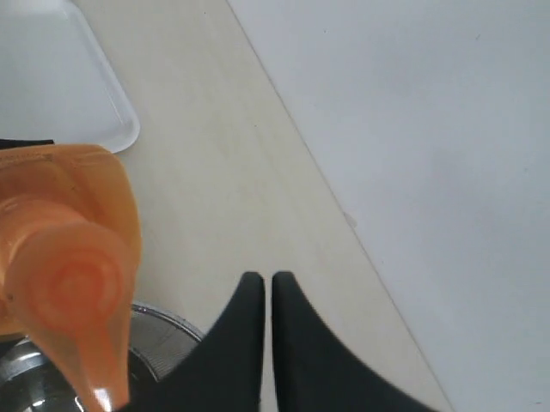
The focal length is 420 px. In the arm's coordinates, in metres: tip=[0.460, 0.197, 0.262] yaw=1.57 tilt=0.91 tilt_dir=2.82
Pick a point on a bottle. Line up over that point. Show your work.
Bottle: at (71, 236)
Where the gripper would land: (149, 367)
Error right in the image ≈ -0.054 m
Error up in the image ≈ 0.009 m
Image right, in the arm's axes = (cos(yaw), sin(yaw)) = (cos(1.57), sin(1.57)) = (0.001, 1.000)
Image up, in the arm's axes = (-sin(yaw), cos(yaw)) = (-1.000, 0.001)
Move = error right · image right + error up · image up = -0.054 · (0.001, 1.000) + 0.009 · (-1.000, 0.001) = (-0.009, -0.054) m
New position = tip + move = (0.460, 0.197) + (-0.009, -0.054) = (0.451, 0.143) m
Length of the move = √((-0.009)² + (-0.054)²) = 0.055 m
Already lined up (within 0.02 m)? 0.055 ≥ 0.02, so no
